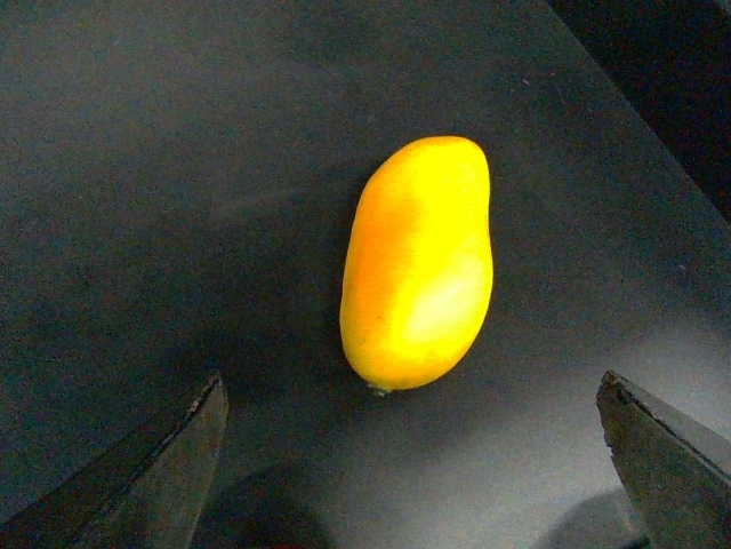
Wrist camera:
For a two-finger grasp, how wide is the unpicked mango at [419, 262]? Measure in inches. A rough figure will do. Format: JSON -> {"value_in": 2}
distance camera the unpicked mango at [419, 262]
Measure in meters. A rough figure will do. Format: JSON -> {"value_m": 0.17}
